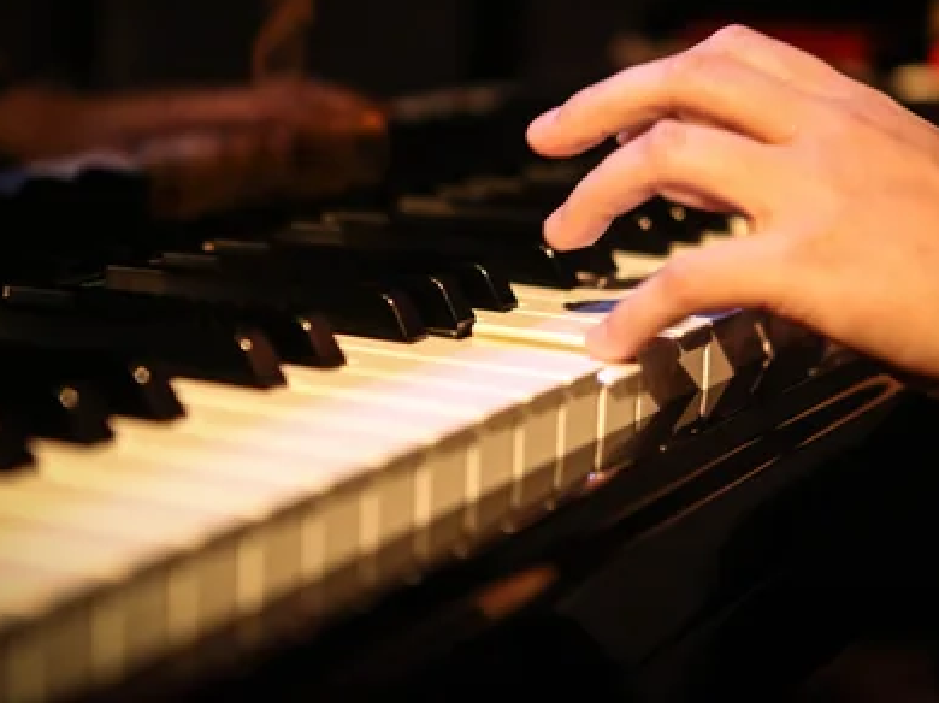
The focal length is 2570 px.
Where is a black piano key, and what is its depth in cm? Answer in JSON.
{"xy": [119, 333], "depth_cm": 50.2}
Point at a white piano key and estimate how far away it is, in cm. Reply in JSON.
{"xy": [357, 420], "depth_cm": 46.3}
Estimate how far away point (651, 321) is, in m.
0.513
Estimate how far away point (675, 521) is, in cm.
47.9
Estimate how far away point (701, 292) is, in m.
0.521
